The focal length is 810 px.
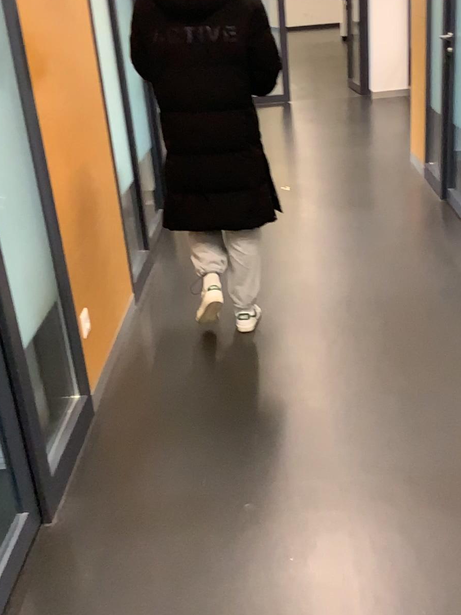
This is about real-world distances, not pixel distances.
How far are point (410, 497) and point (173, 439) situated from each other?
2.87 ft

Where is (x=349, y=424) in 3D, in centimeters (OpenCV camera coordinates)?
(42, 41, 284)

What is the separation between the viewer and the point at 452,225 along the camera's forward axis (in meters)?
4.82

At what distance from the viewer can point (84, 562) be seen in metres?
2.29

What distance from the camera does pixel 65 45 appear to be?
292 cm

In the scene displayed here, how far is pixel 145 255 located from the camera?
473cm

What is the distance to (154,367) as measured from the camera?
3410 mm

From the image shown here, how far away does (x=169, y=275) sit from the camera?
4453mm

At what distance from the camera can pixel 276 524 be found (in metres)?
2.36

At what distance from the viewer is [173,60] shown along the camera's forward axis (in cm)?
320

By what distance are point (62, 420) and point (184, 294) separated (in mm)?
1412

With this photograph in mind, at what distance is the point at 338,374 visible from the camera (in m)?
3.19

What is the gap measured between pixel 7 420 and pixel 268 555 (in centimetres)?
81

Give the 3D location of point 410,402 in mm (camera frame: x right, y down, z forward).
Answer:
(659, 345, 2943)

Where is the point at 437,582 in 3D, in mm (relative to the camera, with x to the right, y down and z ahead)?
(532, 707, 2057)
